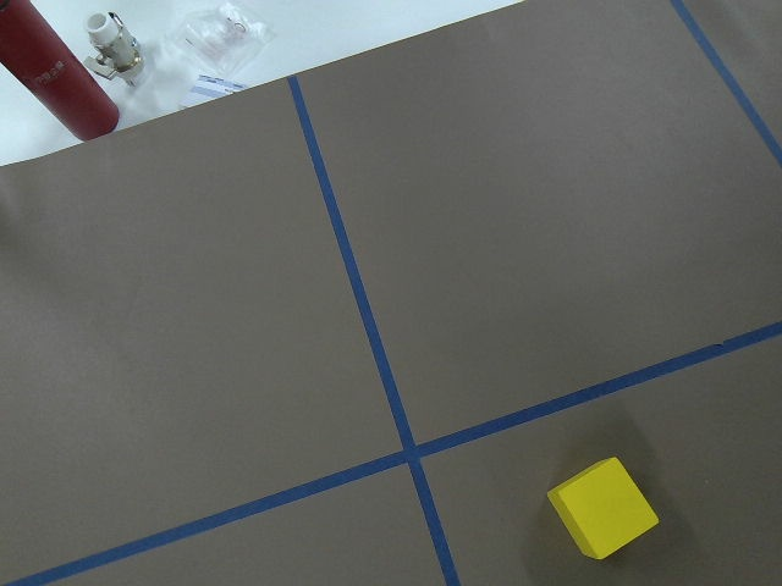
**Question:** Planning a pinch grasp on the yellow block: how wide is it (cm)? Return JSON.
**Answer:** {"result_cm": 6.3}

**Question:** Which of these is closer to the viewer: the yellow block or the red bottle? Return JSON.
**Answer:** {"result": "yellow block"}

